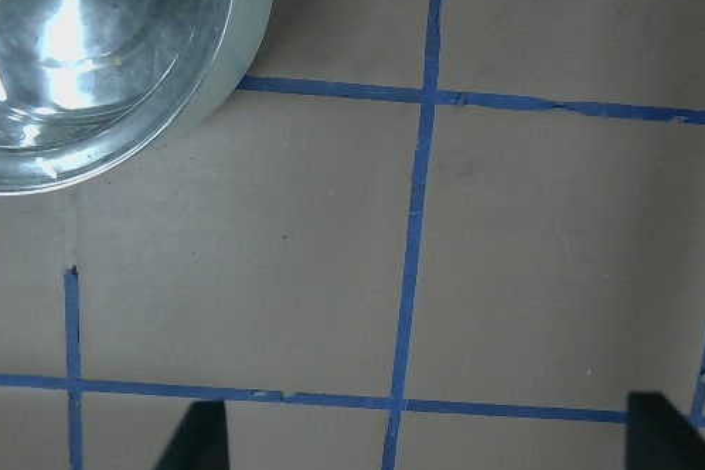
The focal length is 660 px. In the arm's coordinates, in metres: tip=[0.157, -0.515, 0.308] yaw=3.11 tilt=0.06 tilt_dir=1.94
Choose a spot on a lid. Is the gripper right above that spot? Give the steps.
Lid: at (75, 17)
Where the gripper would land: (381, 182)
Offset right in the picture ~ -0.179 m
Offset up in the picture ~ 0.113 m
Picture right, in the arm's axes = (cos(yaw), sin(yaw)) = (cos(3.11), sin(3.11)) = (-1.000, 0.032)
Picture up, in the arm's axes = (-sin(yaw), cos(yaw)) = (-0.032, -1.000)
Move = offset right * picture right + offset up * picture up = -0.179 * (-1.000, 0.032) + 0.113 * (-0.032, -1.000) = (0.175, -0.119) m
Target = tip + move = (0.157, -0.515) + (0.175, -0.119) = (0.332, -0.634) m
Distance to move = sqrt(0.175**2 + (-0.119)**2) = 0.212 m
Lined up (within 0.02 m)? 0.212 >= 0.02, so no
